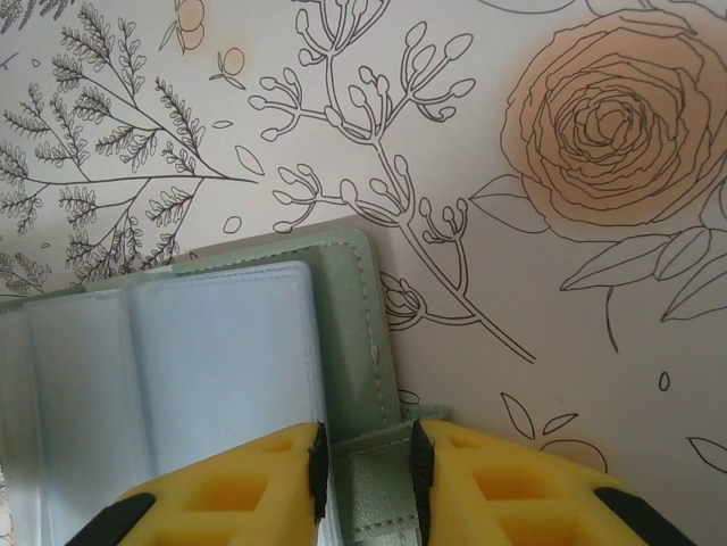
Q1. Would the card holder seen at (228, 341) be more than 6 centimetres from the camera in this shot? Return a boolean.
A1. true

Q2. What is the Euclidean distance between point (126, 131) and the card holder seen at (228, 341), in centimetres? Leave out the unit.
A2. 7

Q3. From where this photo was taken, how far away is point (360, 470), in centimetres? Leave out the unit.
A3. 10

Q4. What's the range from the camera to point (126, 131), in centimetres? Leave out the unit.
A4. 13

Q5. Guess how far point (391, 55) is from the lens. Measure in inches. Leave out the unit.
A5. 4

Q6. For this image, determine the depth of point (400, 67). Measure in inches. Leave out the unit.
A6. 4

